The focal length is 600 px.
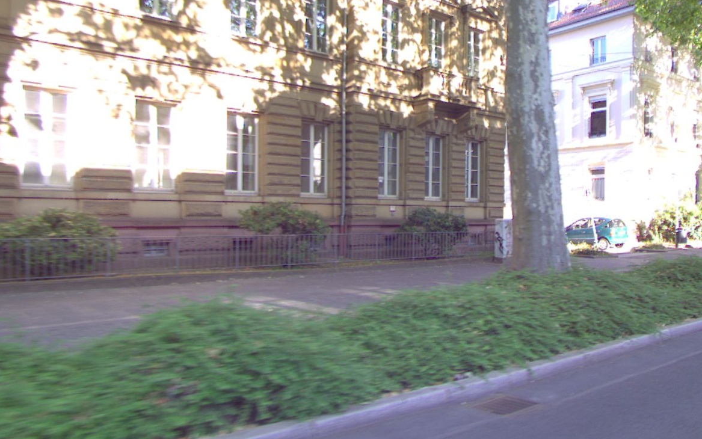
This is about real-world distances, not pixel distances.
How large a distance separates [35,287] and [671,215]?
2882 centimetres

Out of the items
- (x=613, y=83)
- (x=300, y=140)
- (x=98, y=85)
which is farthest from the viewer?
(x=613, y=83)

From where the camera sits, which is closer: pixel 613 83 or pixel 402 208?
pixel 402 208

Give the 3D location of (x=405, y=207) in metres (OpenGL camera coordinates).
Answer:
(1.90, 0.42, -20.43)

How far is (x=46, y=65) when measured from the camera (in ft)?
45.5

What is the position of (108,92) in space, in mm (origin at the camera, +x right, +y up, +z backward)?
(-5882, 2975, -14769)

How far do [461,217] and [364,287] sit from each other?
7.79 meters

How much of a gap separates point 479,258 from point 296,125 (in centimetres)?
833

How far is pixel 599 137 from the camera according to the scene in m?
33.2

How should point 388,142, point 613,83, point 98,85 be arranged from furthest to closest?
point 613,83
point 388,142
point 98,85

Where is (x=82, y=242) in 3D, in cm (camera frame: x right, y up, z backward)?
(-514, -43, -1172)

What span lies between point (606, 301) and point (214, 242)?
1131cm

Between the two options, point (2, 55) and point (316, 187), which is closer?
point (2, 55)

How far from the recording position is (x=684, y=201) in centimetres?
2970

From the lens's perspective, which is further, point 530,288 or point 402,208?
point 402,208

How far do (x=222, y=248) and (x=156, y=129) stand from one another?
11.5ft

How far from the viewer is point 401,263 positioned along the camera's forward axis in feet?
52.8

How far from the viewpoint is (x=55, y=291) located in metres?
10.7

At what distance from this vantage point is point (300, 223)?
1516cm

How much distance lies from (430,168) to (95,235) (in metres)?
12.1

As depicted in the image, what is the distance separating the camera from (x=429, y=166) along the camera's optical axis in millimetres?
21425

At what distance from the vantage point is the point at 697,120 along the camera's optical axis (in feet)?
124

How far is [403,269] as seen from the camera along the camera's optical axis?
1499 cm
